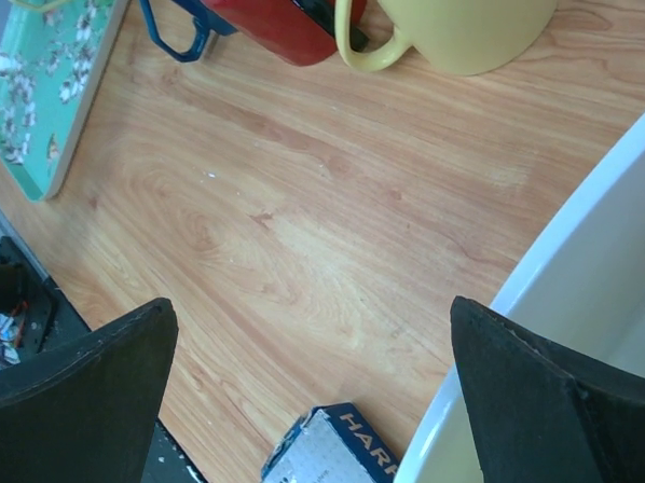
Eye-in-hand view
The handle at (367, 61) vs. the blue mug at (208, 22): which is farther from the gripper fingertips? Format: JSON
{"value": "blue mug"}

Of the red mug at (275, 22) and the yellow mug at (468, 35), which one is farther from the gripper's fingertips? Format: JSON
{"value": "red mug"}

